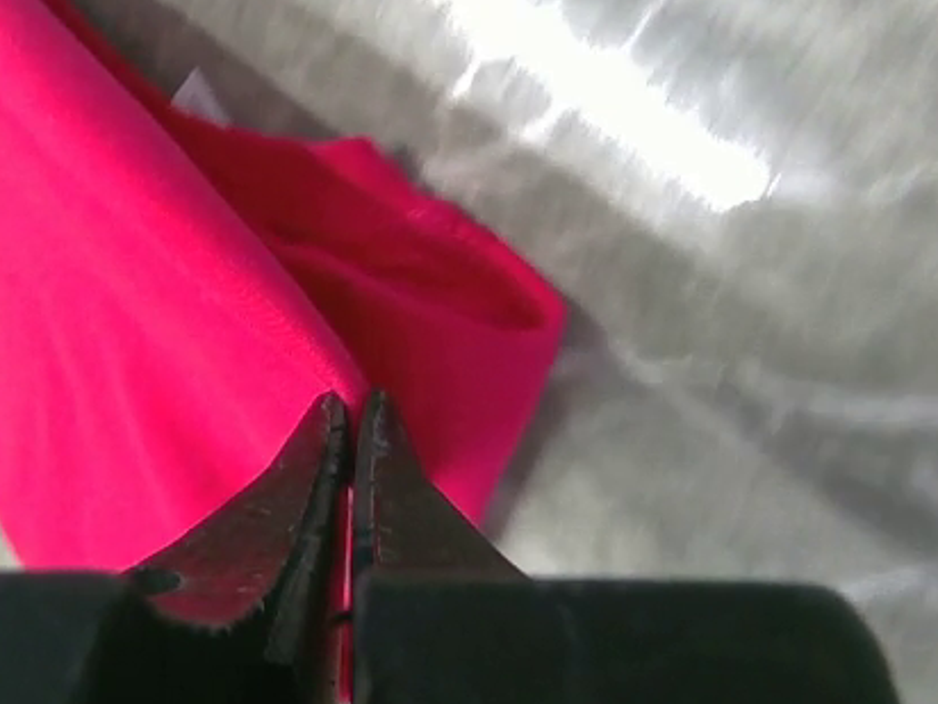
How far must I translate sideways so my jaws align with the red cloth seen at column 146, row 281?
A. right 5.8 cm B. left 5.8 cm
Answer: B
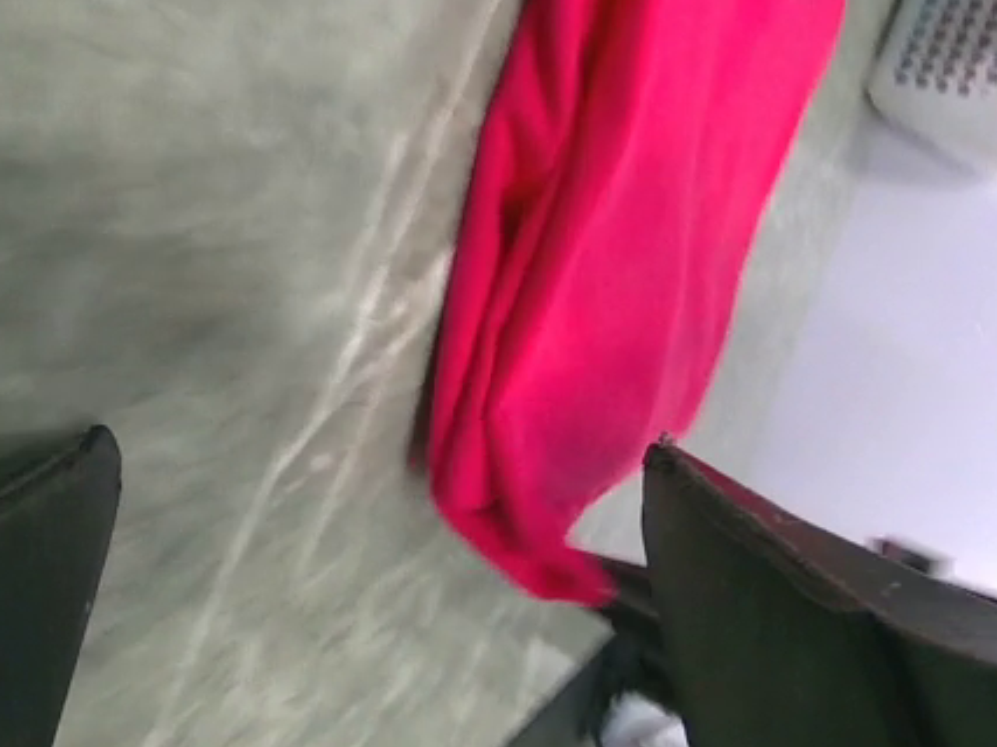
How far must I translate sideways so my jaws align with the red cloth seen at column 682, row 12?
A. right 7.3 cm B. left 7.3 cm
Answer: A
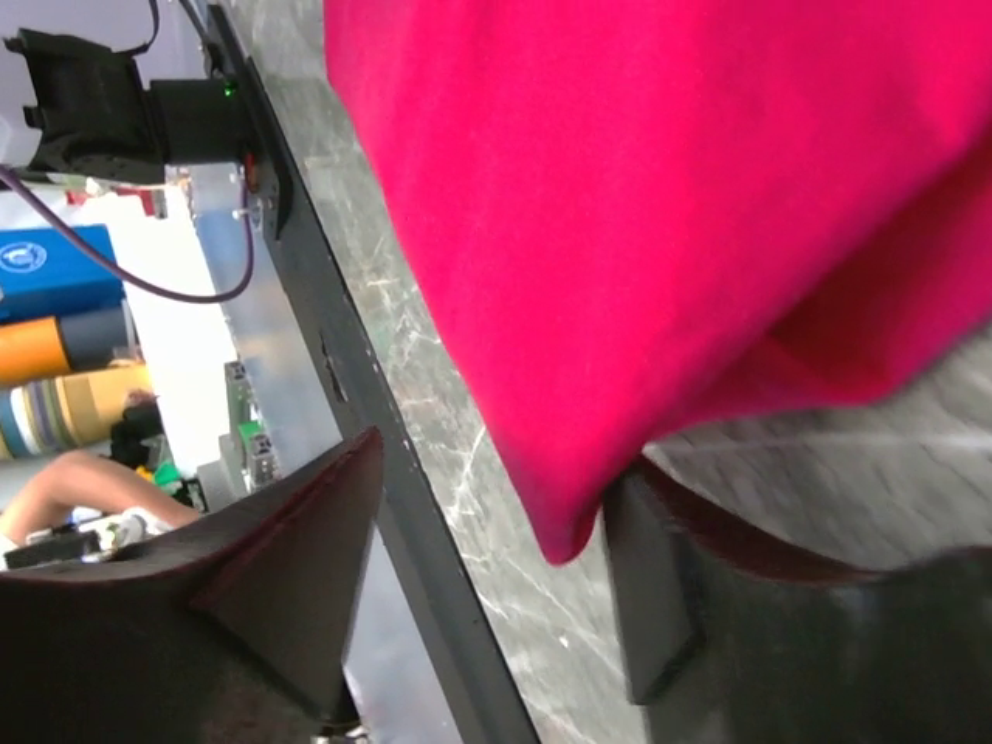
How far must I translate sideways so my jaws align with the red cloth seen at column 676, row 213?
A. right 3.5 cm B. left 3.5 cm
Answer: A
